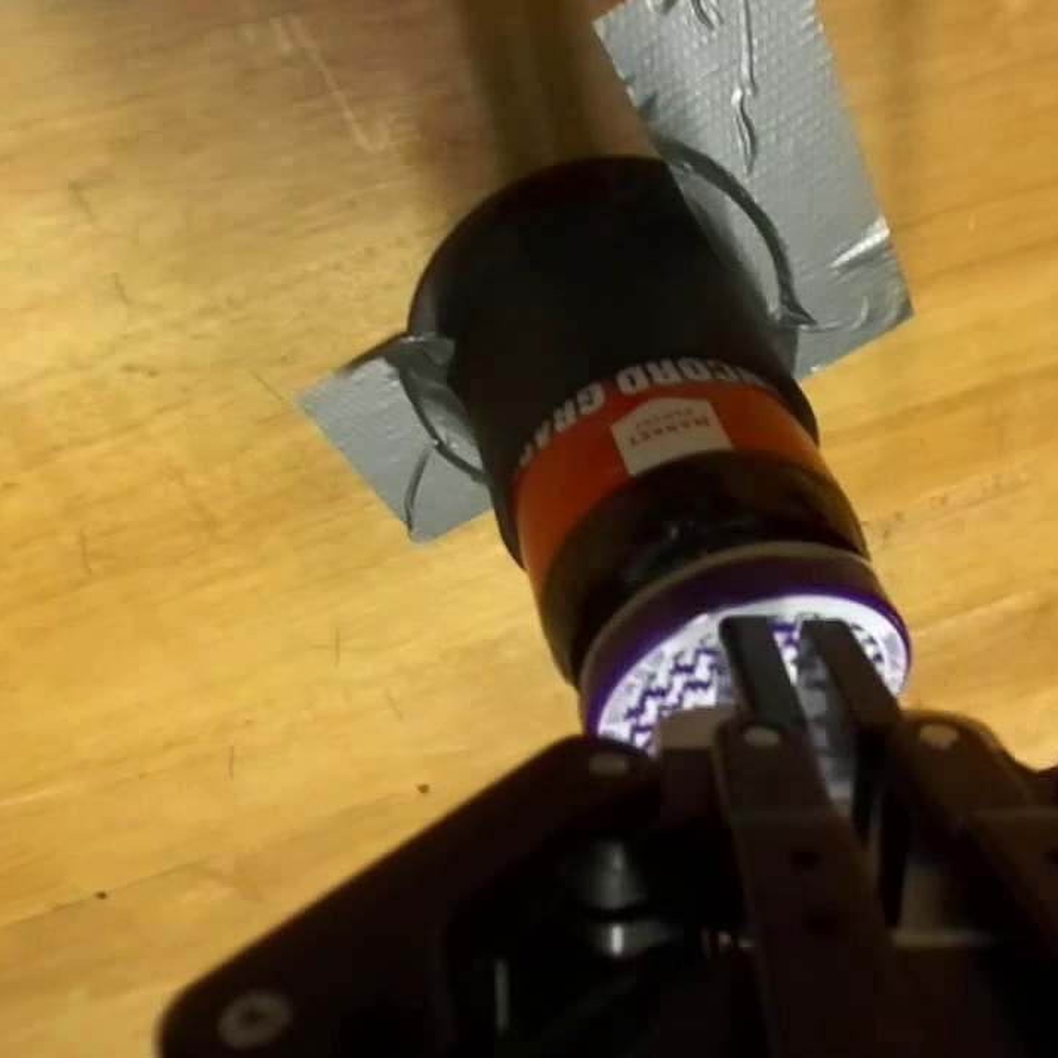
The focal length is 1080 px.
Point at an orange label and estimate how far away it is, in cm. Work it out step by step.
Position in the image: (678, 409)
Endpoints: (515, 508), (781, 400)
Size in pixels = sqrt((781 - 515)^2 + (508 - 400)^2) = 287 px
Real size ≈ 6.2 cm
Distance from the camera = focal length * real size / size in pixels = 1080 * 6.2 / 287 = 23.3 cm
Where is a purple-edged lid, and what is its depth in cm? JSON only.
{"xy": [651, 678], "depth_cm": 19.8}
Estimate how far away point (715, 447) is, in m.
0.214
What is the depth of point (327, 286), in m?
0.279
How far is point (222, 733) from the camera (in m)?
0.386
